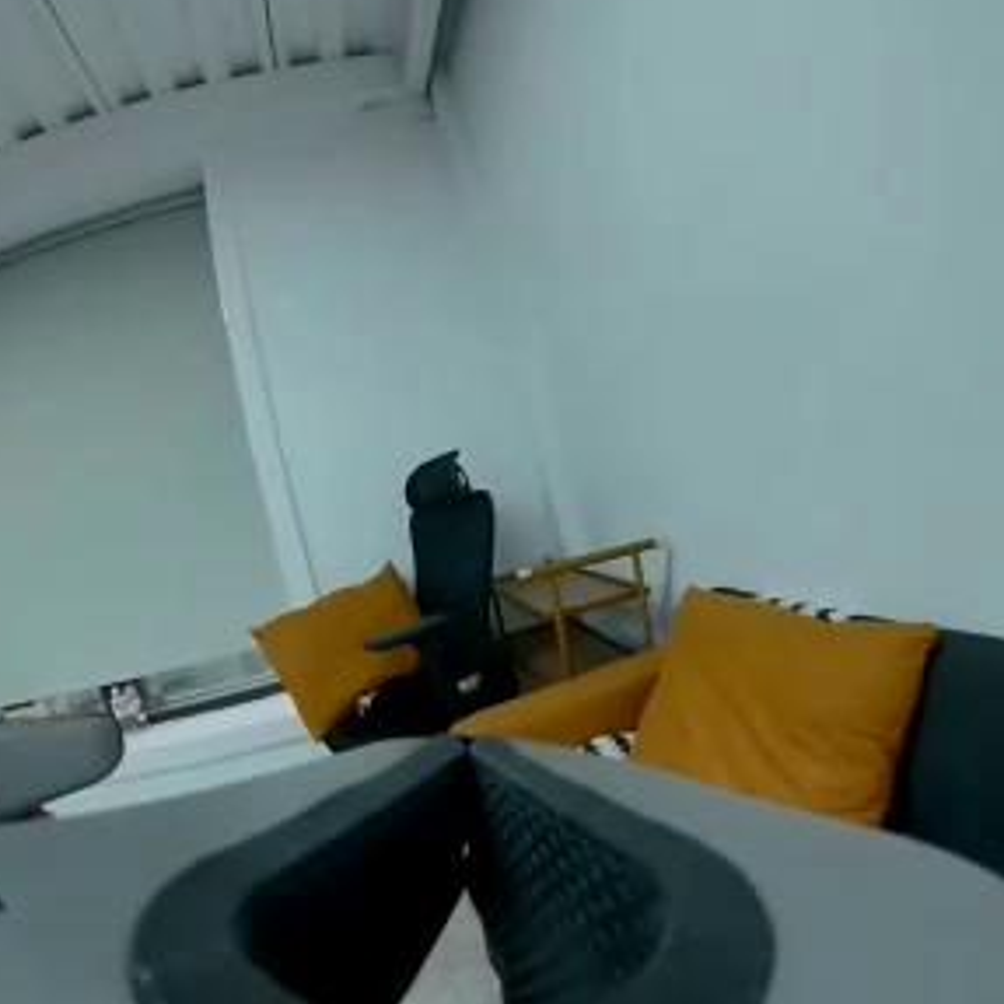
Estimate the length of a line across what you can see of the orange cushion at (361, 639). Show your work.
Actual span ≈ 46.8 cm
Endpoints: (285, 685), (414, 609)
Span in the image = sqrt((414 - 285)^2 + (685 - 609)^2) = 150 px
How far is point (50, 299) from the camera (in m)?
1.785
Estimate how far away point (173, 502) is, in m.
1.877
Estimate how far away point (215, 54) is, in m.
1.552
